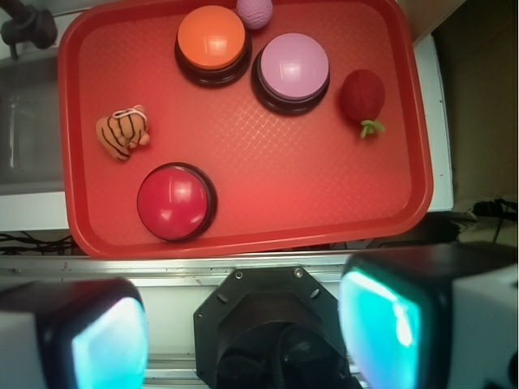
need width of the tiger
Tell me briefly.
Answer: It's about 54 mm across.
